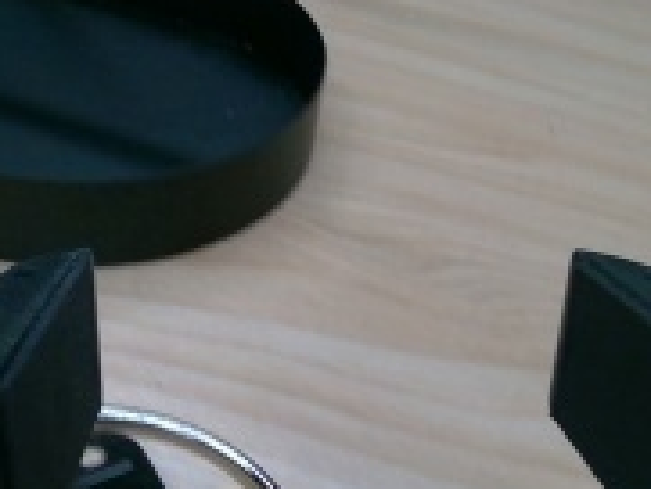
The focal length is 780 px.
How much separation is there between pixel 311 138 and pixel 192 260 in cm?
5.7

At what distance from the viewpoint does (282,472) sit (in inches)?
6.77

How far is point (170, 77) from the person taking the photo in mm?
290

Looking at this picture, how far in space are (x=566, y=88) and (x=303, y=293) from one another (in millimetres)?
174

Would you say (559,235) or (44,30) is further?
(44,30)

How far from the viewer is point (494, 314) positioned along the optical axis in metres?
0.221

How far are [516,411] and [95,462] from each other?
10.2 centimetres

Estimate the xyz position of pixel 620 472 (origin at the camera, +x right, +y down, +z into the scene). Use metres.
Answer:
(0.033, 0.026, 0.089)

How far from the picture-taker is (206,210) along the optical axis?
21.4 cm

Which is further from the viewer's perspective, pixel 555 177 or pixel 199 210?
pixel 555 177

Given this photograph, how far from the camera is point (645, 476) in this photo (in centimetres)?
8.5

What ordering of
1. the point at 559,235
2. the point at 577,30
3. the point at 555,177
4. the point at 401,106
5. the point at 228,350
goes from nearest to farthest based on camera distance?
the point at 228,350, the point at 559,235, the point at 555,177, the point at 401,106, the point at 577,30

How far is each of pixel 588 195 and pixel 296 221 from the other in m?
0.103

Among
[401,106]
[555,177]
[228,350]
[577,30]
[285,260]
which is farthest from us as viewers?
[577,30]

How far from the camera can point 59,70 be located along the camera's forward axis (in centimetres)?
28.4

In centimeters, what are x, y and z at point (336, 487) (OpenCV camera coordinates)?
(0.2, 5.4, 17.1)

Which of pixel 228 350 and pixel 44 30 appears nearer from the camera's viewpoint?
pixel 228 350

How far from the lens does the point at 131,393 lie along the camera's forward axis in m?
0.182

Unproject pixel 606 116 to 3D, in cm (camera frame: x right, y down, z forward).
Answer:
(10.9, -5.0, 31.8)

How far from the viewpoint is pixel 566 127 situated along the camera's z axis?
30.7 centimetres

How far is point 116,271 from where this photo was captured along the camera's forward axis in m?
0.212

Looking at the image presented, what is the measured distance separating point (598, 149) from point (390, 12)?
12.1 centimetres
